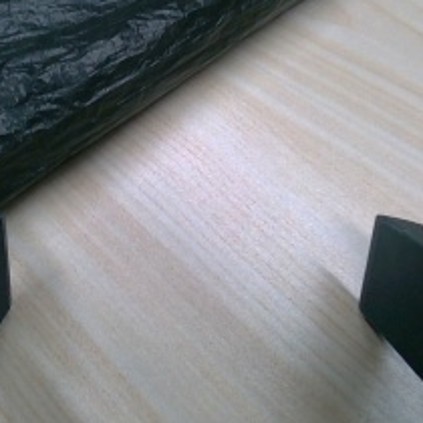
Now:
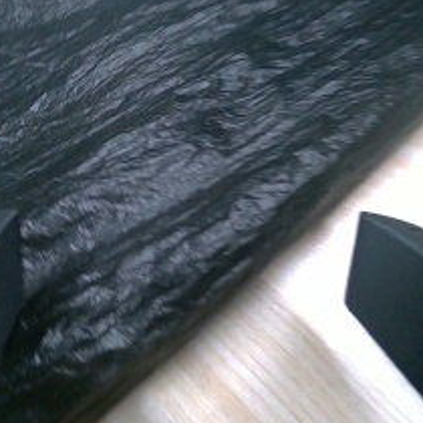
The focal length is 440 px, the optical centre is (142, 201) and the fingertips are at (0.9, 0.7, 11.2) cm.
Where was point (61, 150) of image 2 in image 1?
out of view
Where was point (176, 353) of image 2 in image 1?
[65, 170]
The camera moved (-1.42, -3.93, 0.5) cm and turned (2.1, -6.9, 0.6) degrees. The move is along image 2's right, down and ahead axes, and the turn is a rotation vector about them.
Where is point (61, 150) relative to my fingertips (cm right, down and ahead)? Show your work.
Same point in image 1: out of view, so can't triangulate
Depth ≈ 13.9 cm
Right of the camera = (x − centre x) × depth / focal length = (61 − 142) × 13.9 / 440 = -2.6 cm
Down from the camera = (y − centre y) × depth / focal length = (150 − 201) × 13.9 / 440 = -1.6 cm
From the fingertips = (right, down, depth) − fingertips = (-2.6, -1.6, 13.9) − (0.9, 0.7, 11.2) = (-3.5, -2.3, 2.7) cm
Between the fingers? no
